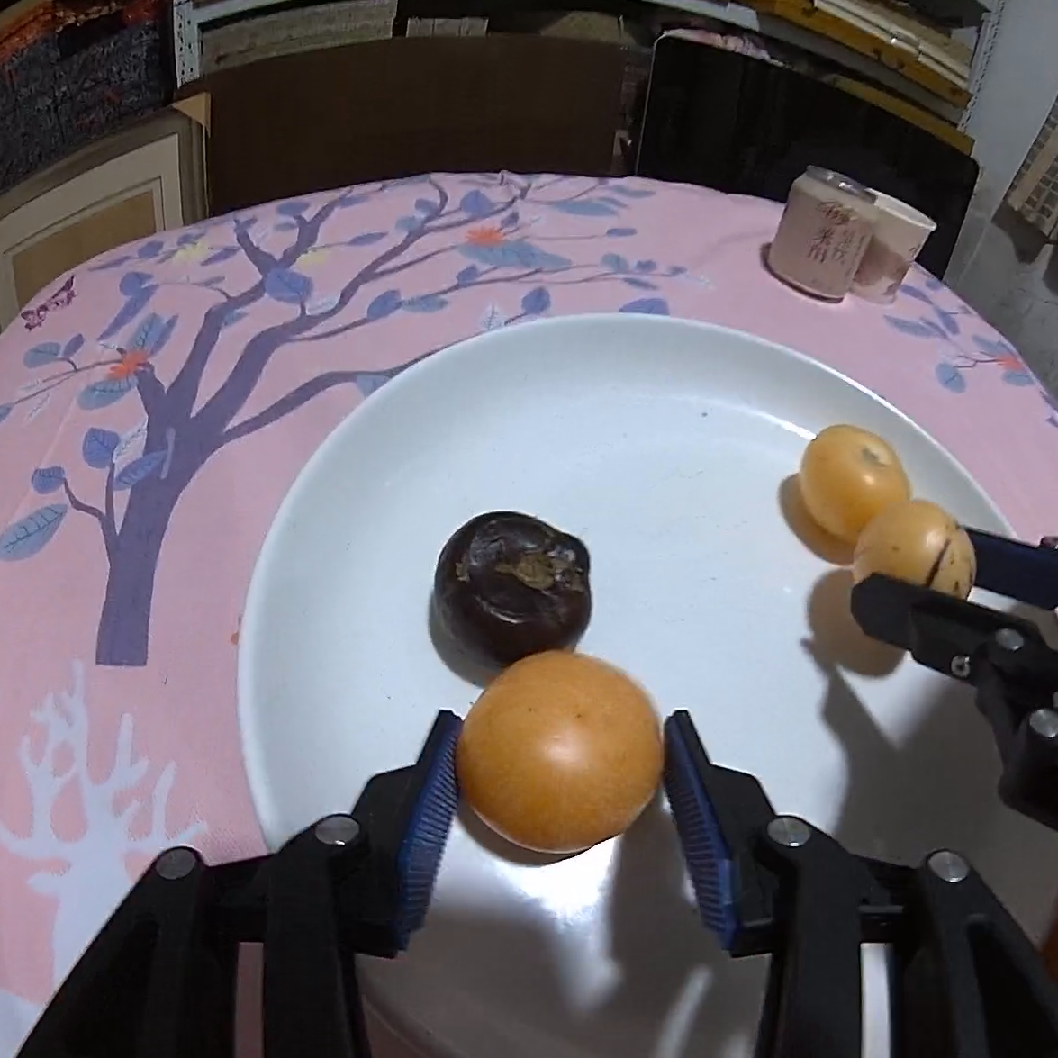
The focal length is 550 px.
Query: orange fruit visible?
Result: yes
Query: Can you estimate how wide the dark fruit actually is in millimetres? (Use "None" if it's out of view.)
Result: 39 mm
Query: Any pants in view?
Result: no
